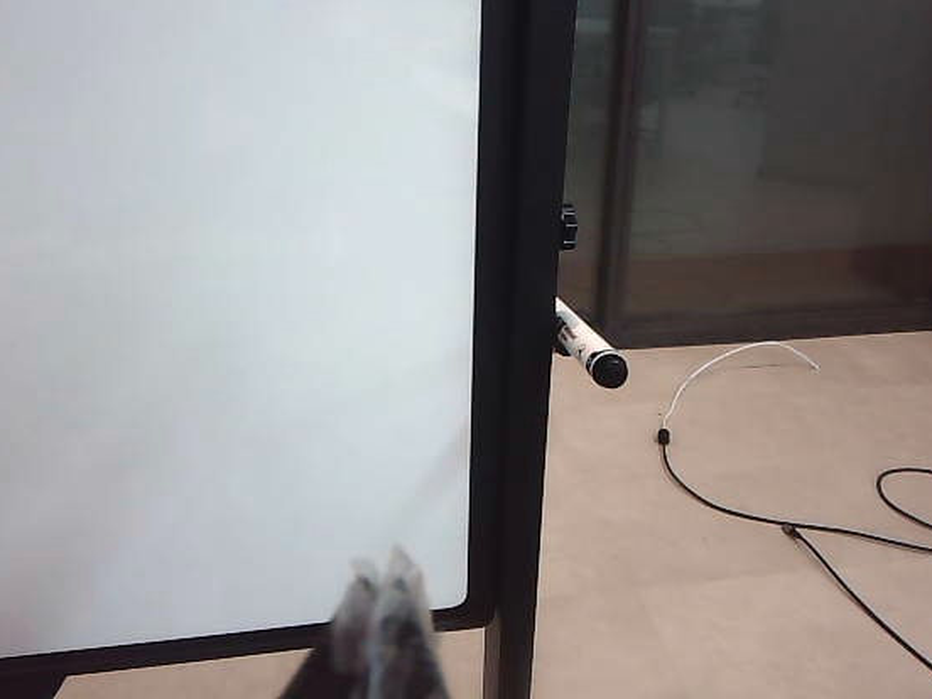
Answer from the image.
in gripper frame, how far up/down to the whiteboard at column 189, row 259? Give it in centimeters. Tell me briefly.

Shift 8.2cm down.

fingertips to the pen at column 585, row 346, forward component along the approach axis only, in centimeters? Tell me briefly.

Around 21.3cm forward.

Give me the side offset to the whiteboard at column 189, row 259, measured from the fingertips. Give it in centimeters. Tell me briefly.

Probably 11.0cm to the left.

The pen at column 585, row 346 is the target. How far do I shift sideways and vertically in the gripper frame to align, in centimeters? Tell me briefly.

Move the gripper 6.3cm to the right and 11.5cm down.

